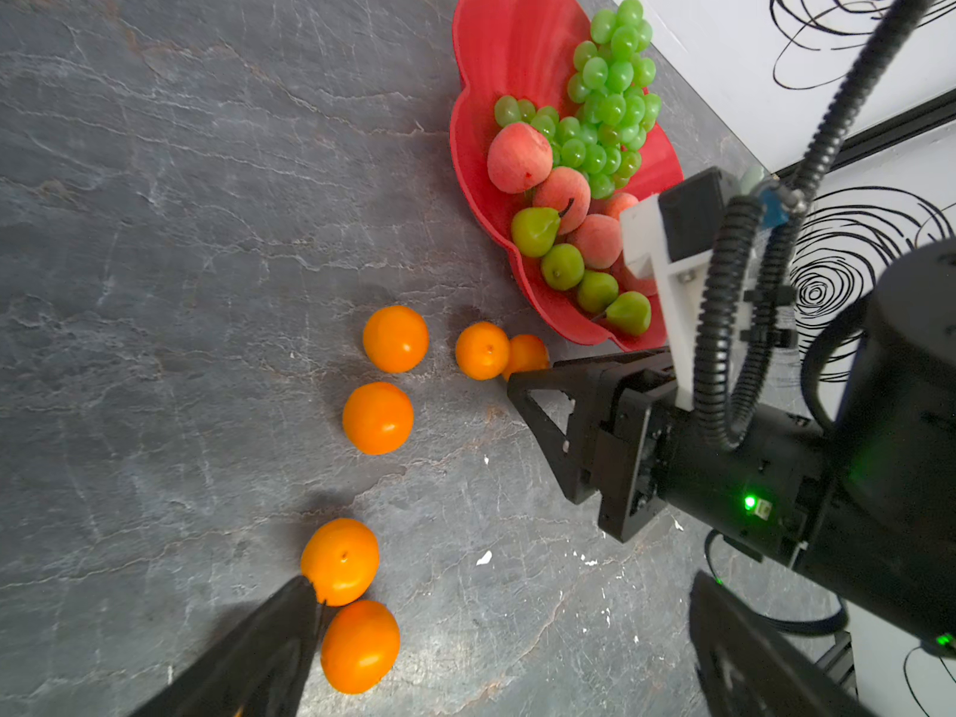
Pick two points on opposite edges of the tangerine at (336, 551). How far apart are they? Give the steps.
Real size ~ 3.2 cm
Edges: (322, 526), (362, 594)
Size in pixels = sqrt((362 - 322)**2 + (594 - 526)**2) = 79 px
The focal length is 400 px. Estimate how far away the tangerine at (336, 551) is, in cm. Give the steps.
Distance = focal length * real size / size in pixels = 400 * 3.2 / 79 = 16.2 cm
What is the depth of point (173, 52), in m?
0.18
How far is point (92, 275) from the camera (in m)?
0.15
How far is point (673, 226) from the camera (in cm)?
17.4
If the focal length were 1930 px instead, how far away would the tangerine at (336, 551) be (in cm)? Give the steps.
Distance = focal length * real size / size in pixels = 1930 * 3.2 / 79 = 78.2 cm
